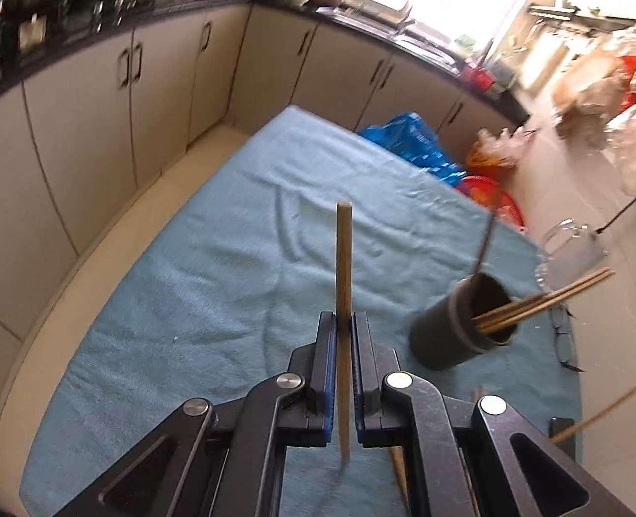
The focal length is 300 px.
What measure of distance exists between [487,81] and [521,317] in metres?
1.367

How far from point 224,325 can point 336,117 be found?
1.370 m

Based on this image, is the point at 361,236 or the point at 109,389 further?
the point at 361,236

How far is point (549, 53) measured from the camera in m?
0.868

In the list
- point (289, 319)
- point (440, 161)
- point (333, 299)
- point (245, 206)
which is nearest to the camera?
point (289, 319)

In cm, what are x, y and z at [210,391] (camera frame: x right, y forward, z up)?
(-9.3, 23.1, -11.4)

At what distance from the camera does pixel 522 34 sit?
1024 millimetres

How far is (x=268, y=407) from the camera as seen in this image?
0.071 meters

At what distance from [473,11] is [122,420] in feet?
7.034

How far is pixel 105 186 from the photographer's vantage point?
2.833ft

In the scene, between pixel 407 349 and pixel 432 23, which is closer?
pixel 407 349

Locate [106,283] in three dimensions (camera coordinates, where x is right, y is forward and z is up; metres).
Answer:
(-0.773, 0.901, -0.101)

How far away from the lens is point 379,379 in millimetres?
85

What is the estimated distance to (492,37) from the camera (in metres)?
1.187

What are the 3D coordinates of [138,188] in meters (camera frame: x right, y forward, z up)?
(-0.768, 1.094, 0.280)

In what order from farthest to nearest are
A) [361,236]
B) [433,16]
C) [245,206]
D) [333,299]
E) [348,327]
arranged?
[433,16], [361,236], [245,206], [333,299], [348,327]

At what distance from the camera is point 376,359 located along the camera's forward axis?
3.71 inches

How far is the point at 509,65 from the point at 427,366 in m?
1.744

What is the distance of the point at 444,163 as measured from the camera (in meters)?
0.749

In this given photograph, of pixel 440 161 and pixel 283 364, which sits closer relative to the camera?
pixel 283 364

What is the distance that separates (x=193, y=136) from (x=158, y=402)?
144.2cm

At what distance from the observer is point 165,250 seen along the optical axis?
0.288m

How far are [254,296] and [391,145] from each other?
0.745 meters
